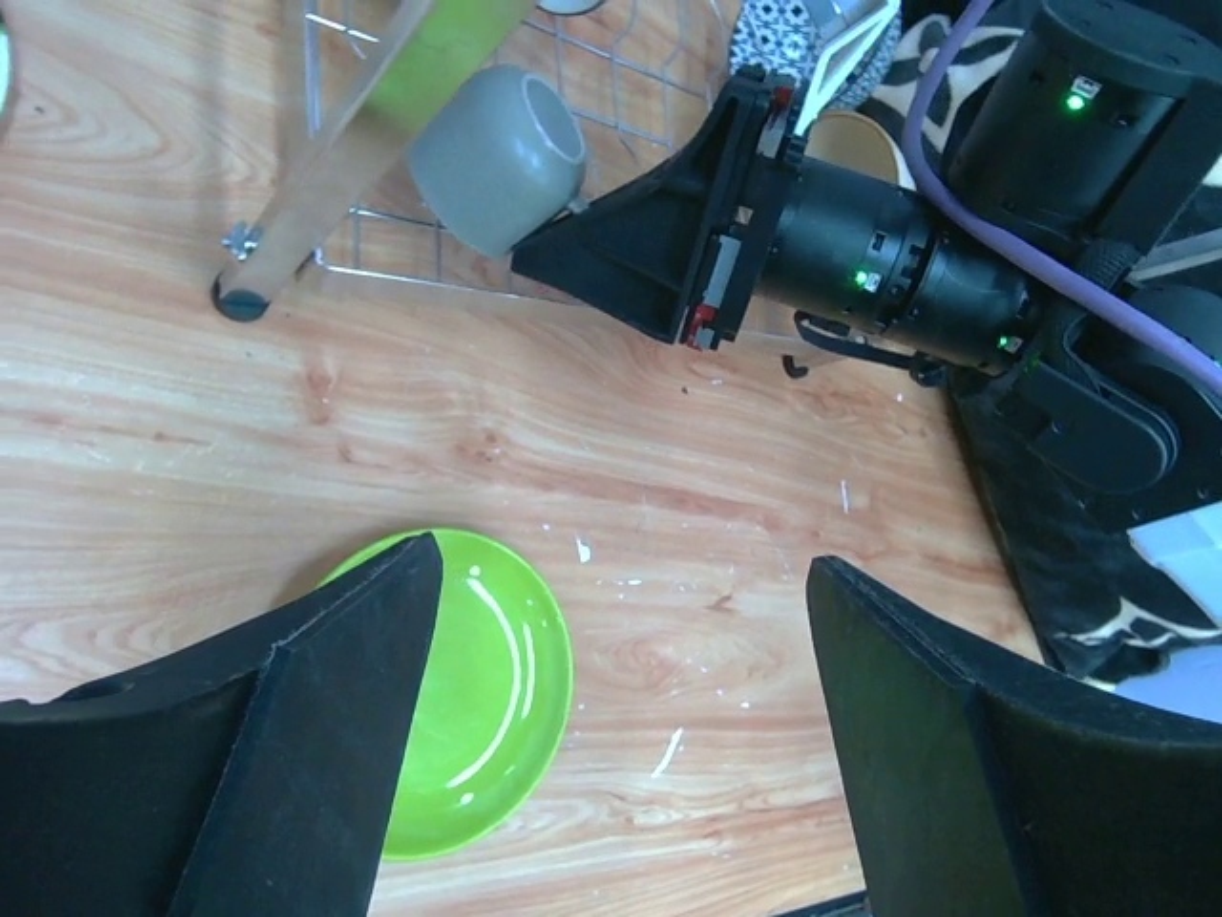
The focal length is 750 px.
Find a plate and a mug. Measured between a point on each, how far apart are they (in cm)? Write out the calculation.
Plate: at (478, 707), depth ≈ 37.4 cm
Mug: at (497, 159), depth ≈ 28.8 cm
Gap across the image ≈ 24.1 cm
Depth gap = 37.4 - 28.8 = 8.6 cm
Total distance = sqrt(gap across the image^2 + depth gap^2) = sqrt(24.1^2 + 8.6^2) = 25.6 cm
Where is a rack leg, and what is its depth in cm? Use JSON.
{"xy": [344, 142], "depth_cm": 20.3}
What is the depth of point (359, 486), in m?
0.356
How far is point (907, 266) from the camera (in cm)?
27.1
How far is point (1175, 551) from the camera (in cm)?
26.3
